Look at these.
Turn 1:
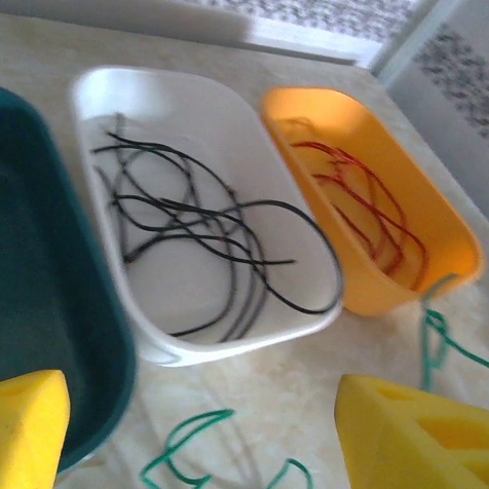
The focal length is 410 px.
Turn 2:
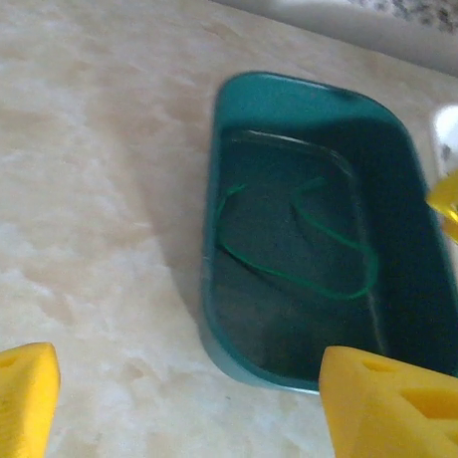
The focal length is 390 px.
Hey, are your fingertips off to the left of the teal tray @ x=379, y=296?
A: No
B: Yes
B
